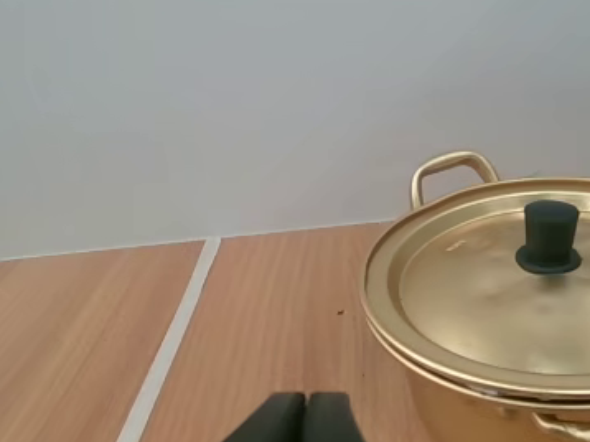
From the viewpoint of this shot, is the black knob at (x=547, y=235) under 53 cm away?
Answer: Yes
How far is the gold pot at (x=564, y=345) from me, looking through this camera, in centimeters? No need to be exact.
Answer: Approx. 22 cm
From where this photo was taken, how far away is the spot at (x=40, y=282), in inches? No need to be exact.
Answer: Approx. 20 in
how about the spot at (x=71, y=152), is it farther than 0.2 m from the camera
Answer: Yes
